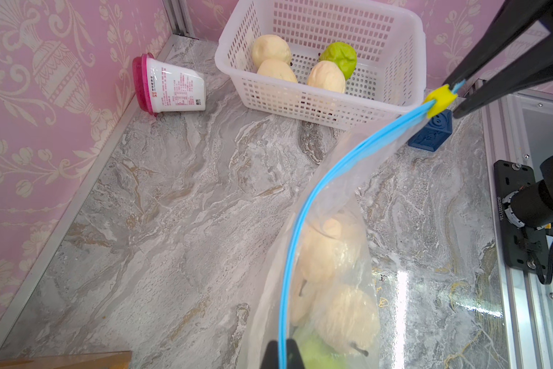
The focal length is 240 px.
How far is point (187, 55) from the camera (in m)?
0.550
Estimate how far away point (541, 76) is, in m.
0.127
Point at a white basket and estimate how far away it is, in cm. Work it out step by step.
Location: (313, 105)
Edges: (216, 65), (426, 65)
Apparent size = 426 - 216 = 210 px
Actual size ≈ 35.8 cm
Distance from the camera = focal length * actual size / apparent size = 240 * 35.8 / 210 = 40.9 cm
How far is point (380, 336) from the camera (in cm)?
36.0
